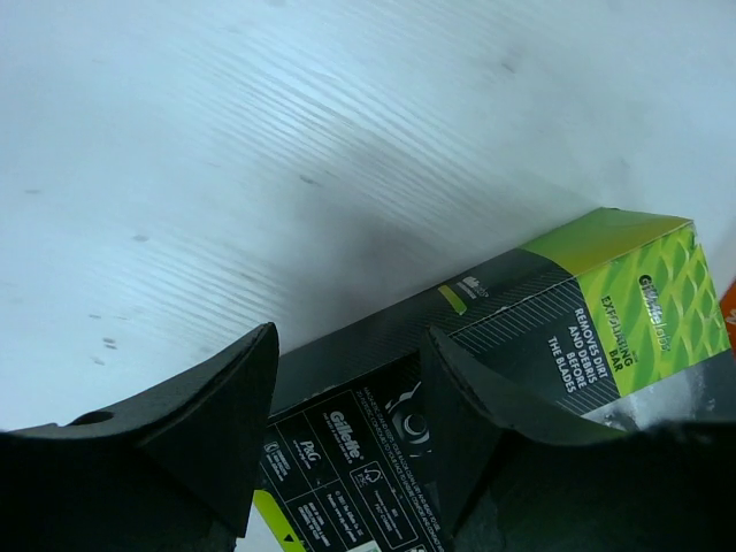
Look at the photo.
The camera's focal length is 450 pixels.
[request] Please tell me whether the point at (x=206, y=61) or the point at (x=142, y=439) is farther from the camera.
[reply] point at (x=206, y=61)
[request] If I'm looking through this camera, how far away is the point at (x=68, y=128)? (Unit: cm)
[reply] 17.9
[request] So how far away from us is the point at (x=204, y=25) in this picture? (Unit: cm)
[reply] 17.3
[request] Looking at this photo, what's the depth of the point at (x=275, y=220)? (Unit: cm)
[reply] 19.2
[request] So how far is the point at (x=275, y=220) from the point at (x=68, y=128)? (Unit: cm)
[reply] 8.9
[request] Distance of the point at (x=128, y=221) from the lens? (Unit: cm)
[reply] 18.9
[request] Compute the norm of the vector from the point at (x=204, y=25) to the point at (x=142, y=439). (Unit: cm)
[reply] 16.8
